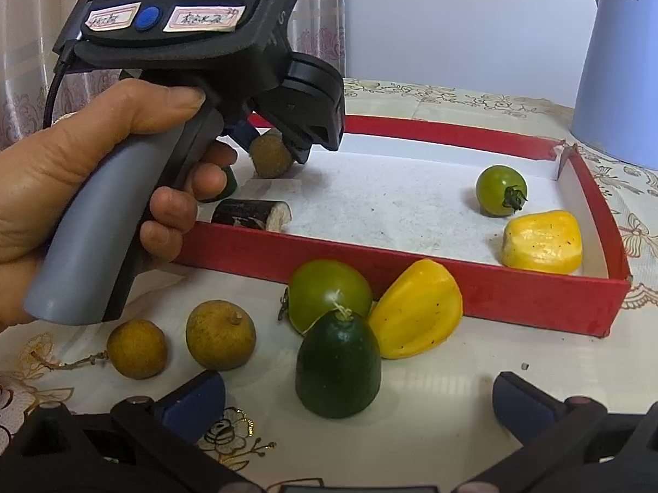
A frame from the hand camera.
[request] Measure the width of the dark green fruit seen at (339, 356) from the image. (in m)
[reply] approximately 0.028 m
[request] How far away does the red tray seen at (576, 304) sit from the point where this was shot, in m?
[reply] approximately 0.162 m
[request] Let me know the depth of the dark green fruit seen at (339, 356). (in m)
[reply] approximately 0.128 m
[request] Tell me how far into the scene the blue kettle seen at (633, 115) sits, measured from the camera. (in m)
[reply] approximately 0.356 m
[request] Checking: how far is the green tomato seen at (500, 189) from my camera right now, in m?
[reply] approximately 0.240 m
